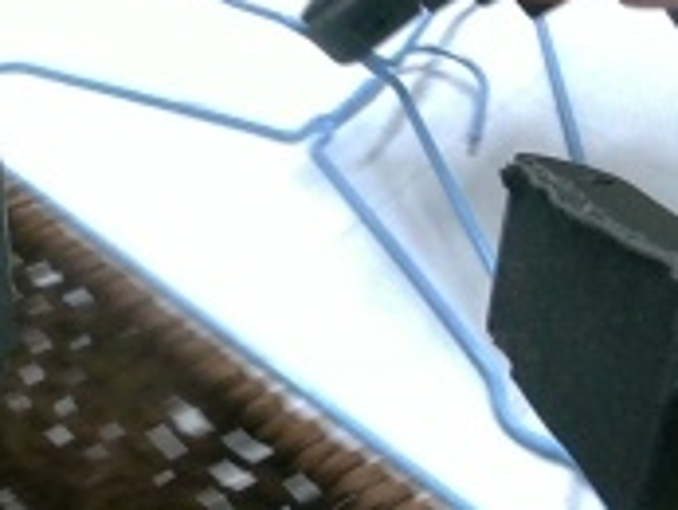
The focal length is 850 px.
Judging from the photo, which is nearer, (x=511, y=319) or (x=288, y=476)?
(x=511, y=319)

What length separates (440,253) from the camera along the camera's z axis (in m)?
0.342

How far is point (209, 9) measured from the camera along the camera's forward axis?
42.7 cm

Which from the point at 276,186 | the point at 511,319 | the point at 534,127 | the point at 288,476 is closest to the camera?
the point at 511,319

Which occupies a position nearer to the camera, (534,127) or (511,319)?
(511,319)

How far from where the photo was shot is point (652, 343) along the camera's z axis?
9.0 centimetres

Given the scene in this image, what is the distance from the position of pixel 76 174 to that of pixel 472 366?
16.8 cm

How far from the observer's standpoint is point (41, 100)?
35.6cm

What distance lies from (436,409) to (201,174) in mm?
133

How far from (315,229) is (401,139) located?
0.238 feet

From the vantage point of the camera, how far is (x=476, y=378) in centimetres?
30.4

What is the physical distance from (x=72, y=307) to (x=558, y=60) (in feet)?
1.138

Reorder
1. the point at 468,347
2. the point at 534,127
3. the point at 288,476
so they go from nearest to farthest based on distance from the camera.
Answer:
the point at 288,476
the point at 468,347
the point at 534,127

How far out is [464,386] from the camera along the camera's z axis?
0.300m

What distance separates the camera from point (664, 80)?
1.495 feet

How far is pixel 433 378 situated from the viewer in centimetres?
30.0

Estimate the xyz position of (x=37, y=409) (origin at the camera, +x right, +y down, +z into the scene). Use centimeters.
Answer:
(-7.0, 3.6, 18.8)

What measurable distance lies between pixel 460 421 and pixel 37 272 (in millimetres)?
168

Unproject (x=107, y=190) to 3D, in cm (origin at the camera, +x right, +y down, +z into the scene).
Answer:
(-9.2, -2.6, 32.8)

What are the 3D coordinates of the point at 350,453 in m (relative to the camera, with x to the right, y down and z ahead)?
(0.001, 0.031, 0.133)

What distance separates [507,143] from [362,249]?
0.102 m

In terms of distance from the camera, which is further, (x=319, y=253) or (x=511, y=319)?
(x=319, y=253)

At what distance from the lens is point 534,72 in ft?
1.447
